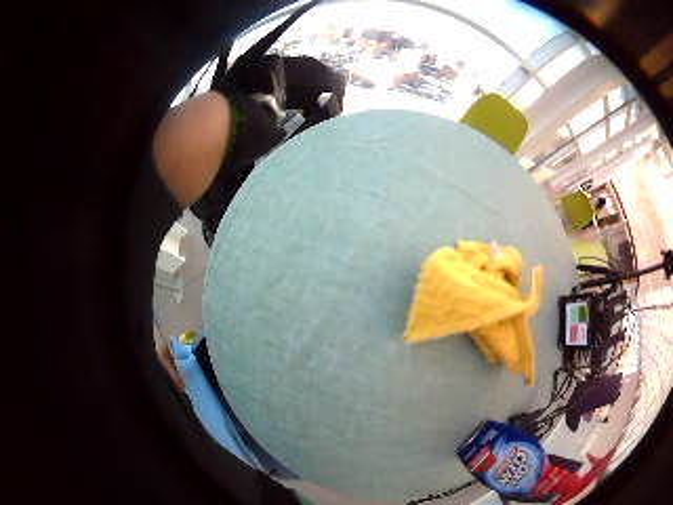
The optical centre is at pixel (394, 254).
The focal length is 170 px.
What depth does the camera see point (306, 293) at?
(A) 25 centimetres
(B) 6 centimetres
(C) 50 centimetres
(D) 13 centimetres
(D) 13 centimetres
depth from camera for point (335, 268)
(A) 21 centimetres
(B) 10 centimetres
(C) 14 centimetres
(C) 14 centimetres
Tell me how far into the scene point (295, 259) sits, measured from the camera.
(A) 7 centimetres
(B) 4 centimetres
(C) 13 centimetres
(C) 13 centimetres
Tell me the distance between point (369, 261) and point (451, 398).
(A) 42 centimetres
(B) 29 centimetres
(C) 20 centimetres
(C) 20 centimetres
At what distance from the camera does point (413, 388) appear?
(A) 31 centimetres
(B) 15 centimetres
(B) 15 centimetres
